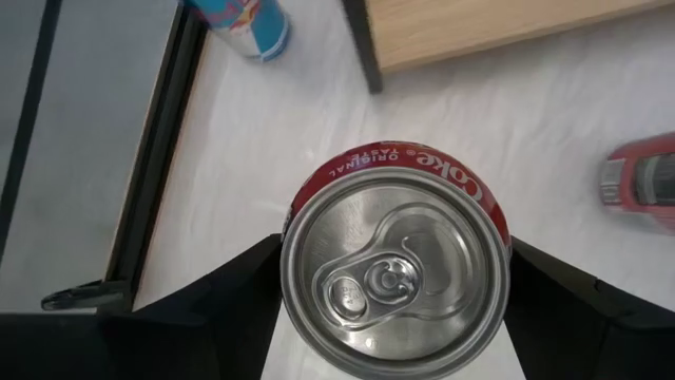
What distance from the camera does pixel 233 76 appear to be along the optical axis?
0.297 meters

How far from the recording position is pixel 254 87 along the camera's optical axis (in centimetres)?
29.4

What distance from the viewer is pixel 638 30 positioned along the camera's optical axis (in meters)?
0.244

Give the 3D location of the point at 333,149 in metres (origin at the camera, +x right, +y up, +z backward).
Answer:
(-0.006, 0.036, -0.281)

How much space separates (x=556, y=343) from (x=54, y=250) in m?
1.669

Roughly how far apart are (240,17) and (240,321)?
20.5cm

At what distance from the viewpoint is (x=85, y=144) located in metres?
1.261

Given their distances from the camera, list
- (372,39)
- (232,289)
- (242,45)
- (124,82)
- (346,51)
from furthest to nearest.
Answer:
(124,82), (346,51), (242,45), (372,39), (232,289)

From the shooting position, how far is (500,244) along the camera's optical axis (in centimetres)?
7.6

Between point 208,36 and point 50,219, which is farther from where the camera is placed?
point 50,219

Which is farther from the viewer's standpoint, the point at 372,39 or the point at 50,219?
the point at 50,219

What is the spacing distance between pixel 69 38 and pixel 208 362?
170.8cm

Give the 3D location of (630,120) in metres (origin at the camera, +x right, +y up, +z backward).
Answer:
(0.209, 0.053, -0.244)

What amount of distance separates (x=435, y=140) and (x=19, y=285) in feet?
5.669

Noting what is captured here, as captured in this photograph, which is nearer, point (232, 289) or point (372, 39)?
point (232, 289)

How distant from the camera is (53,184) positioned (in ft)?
4.214

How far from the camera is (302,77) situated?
11.30 inches

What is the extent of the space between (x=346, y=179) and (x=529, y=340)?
58mm

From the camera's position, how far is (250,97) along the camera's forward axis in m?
0.294

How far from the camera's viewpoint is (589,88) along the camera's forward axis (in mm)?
249

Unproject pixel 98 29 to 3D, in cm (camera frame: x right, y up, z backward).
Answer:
(-91.0, 61.8, -126.9)

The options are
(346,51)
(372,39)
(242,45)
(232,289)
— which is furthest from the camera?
(346,51)

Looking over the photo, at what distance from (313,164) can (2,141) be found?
5.523ft
